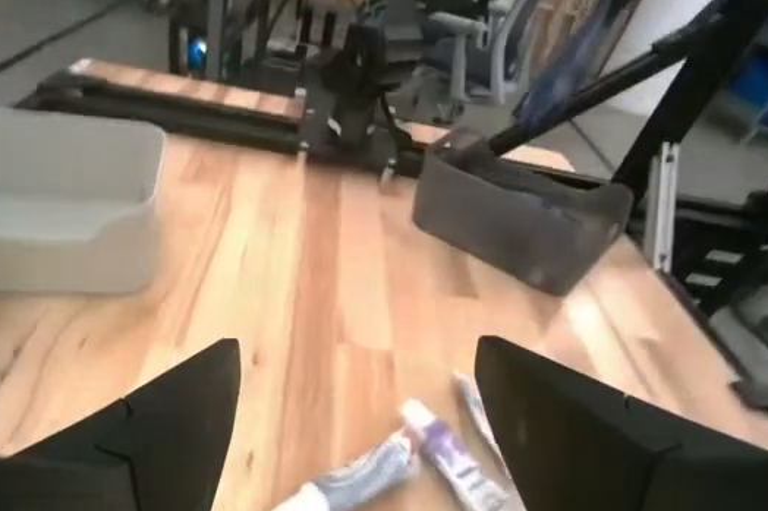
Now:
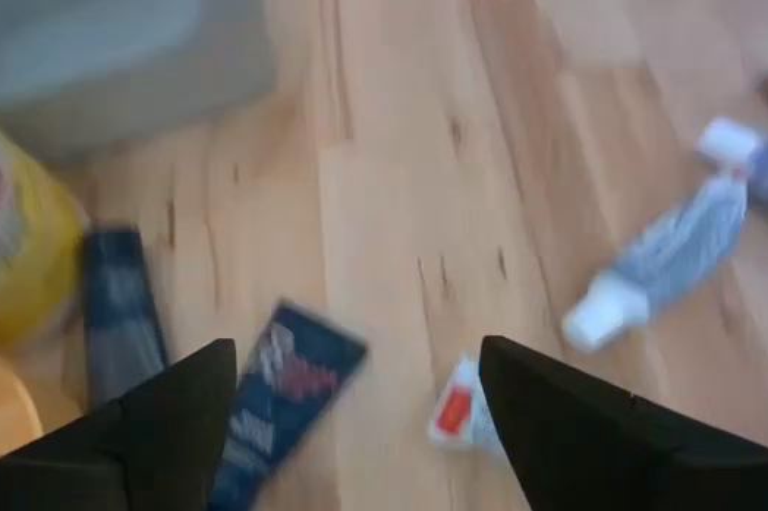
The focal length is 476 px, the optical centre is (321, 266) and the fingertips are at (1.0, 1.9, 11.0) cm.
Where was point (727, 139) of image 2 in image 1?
[415, 412]
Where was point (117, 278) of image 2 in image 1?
out of view
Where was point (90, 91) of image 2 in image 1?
out of view
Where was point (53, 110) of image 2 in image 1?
out of view
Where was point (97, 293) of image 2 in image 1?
out of view
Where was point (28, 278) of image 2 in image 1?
out of view
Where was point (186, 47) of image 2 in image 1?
[86, 246]
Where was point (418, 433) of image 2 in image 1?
out of view
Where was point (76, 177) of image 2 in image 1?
out of view
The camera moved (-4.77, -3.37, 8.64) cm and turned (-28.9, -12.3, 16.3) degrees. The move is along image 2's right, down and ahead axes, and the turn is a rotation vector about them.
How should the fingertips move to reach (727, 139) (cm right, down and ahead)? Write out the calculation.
Same point in image 1: (415, 412)
Lens distortion: small
Corrected for the turn = (415, 412) rotated by (28.9, 12.3, -16.3) degrees = (532, 120)
Shift in x = 532 - 727 = -195 px
Pixels from centre = 532 - 321 = 211 px
Depth = (focal length * move right - pixels from centre * move ahead) / shift = (476 * (-4.77) - 211 * 8.64) / (-195) = (-2270.52 - 1823.04) / (-195) = -4093.56 / (-195) = 21.0 cm
Right of the camera ≈ 18.2 cm
Down from the camera ≈ -5.7 cm
From the fingertips = (right, down, depth) - fingertips = (18.2, -5.7, 21.0) - (1.0, 1.9, 11.0) = (17.2, -7.6, 10.0) cm
Between the fingers? no
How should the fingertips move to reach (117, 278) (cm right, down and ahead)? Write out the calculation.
Same point in image 1: out of view, so can't triangulate
Depth by eye ≈ 21.2 cm
Right of the camera = (x - centre x) * depth / focal length = (117 - 321) * 21.2 / 476 = -9.1 cm
Down from the camera = (y - centre y) * depth / focal length = (278 - 266) * 21.2 / 476 = 0.5 cm
From the fingertips = (right, down, depth) - fingertips = (-9.1, 0.5, 21.2) - (1.0, 1.9, 11.0) = (-10.1, -1.4, 10.2) cm
Between the fingers? no
